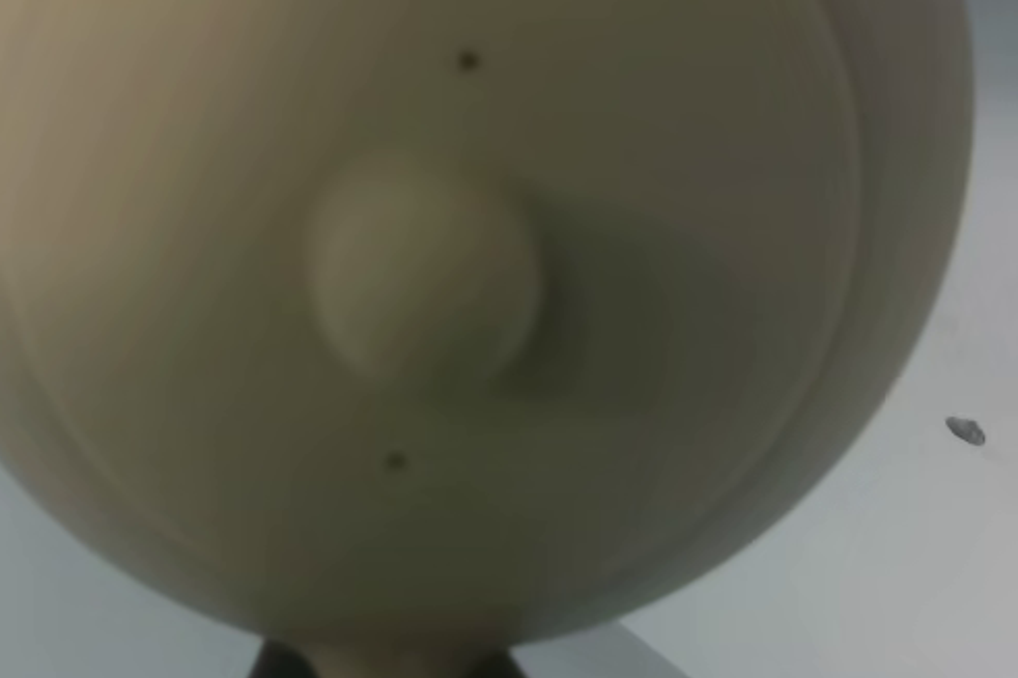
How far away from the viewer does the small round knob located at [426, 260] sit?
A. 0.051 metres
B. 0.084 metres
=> B
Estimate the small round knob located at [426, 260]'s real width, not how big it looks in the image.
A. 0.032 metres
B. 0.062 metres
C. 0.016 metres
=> C
